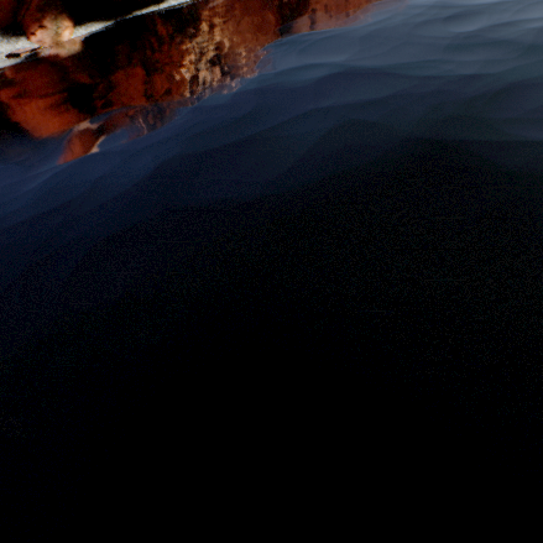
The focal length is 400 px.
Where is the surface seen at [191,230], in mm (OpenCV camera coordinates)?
(-2261, -1206, 11001)

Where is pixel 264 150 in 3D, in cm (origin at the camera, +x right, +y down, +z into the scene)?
(-27, -428, 1340)

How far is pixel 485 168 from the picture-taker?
10.4 m

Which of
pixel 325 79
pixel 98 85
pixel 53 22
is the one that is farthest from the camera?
pixel 53 22

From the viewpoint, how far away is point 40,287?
34.6ft

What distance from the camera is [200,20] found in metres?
29.3

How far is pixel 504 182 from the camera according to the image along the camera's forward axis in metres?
9.92

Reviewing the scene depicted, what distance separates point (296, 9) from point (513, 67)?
17781 millimetres

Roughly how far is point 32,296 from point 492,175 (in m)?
12.4

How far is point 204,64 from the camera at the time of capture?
21259mm

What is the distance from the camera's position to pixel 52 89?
23.4 meters

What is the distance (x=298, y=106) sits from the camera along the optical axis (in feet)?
50.1

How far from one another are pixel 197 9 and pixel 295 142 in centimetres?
2773

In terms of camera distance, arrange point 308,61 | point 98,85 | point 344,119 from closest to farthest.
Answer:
point 344,119 → point 308,61 → point 98,85

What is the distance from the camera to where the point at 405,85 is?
14.8 meters

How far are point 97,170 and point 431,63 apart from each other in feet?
46.4

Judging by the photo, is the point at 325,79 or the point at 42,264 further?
the point at 325,79

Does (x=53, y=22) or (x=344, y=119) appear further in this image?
(x=53, y=22)

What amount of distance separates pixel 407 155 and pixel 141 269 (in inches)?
325

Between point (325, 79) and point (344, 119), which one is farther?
point (325, 79)

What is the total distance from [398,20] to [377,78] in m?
7.85

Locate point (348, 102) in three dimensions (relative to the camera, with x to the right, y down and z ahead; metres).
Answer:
(2.95, -6.61, 14.73)

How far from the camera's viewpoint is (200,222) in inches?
441
